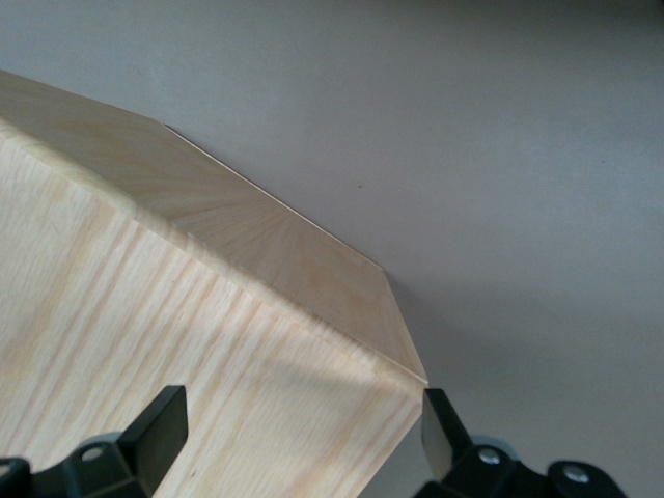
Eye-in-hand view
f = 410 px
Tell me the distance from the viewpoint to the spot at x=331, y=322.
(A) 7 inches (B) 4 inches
(A)
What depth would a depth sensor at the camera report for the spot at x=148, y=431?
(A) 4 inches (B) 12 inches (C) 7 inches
(A)
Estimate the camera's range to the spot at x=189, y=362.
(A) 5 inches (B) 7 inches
(B)
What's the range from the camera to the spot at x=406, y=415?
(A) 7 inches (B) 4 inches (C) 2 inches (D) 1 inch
(A)
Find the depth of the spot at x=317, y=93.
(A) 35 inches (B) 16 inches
(B)
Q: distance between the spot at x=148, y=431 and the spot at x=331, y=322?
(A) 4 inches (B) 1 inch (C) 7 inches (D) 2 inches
(A)
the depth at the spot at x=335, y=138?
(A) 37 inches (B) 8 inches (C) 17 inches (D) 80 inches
(C)
